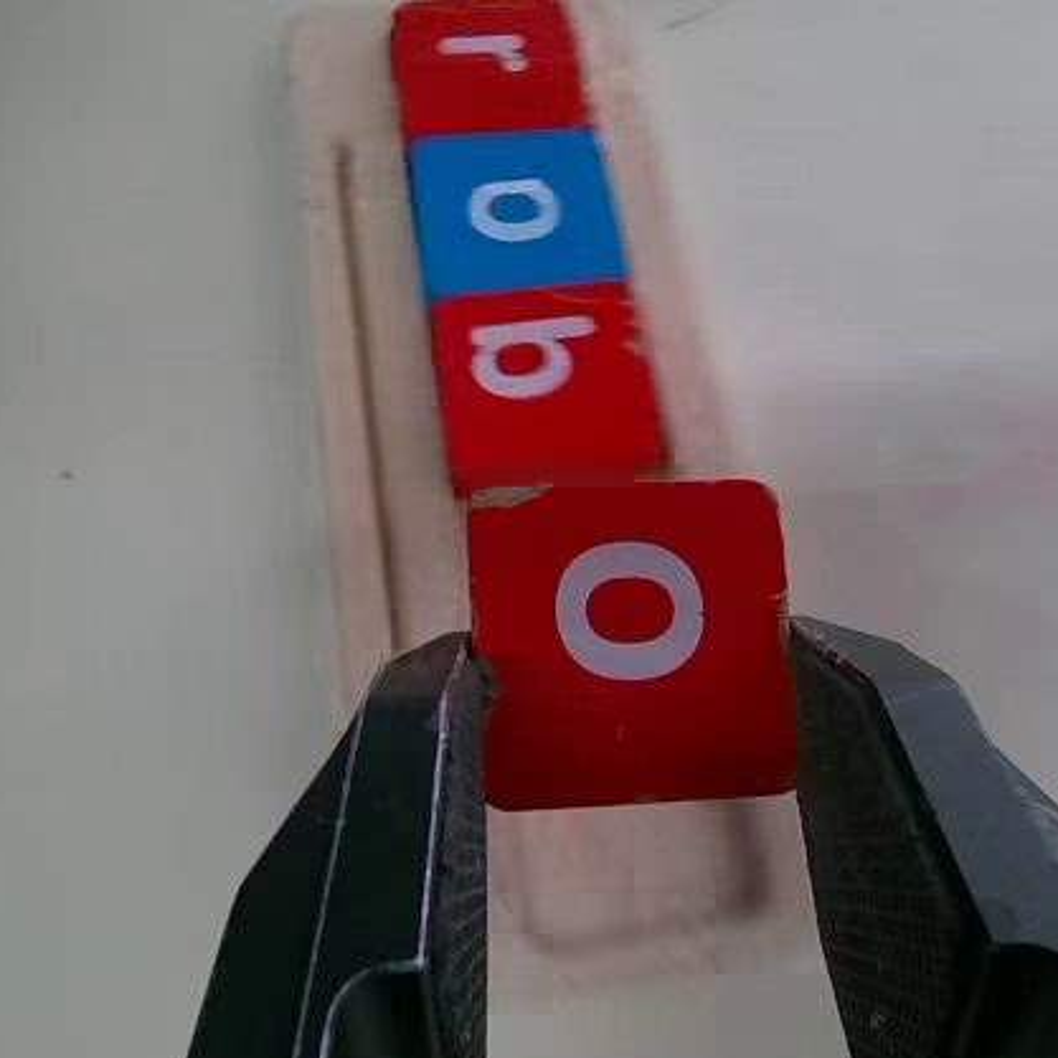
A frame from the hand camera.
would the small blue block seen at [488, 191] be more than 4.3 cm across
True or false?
False.
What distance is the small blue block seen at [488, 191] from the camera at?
Roughly 0.159 m.
